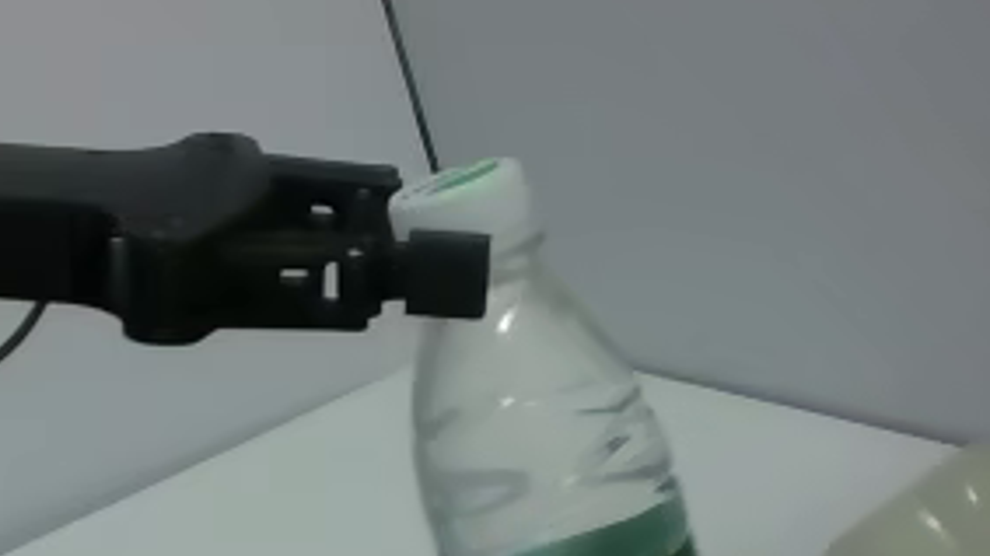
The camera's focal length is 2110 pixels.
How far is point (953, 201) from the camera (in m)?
0.719
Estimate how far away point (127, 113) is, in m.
0.943
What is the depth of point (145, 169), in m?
0.477
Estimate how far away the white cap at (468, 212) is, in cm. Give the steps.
Physical span ≈ 3.2 cm
Edge pixels: (397, 231), (530, 197)
Apparent span = √((530 - 397)² + (231 - 197)²) = 137 px
Distance = focal length × physical span / apparent span = 2110 × 3.2 / 137 = 49.3 cm
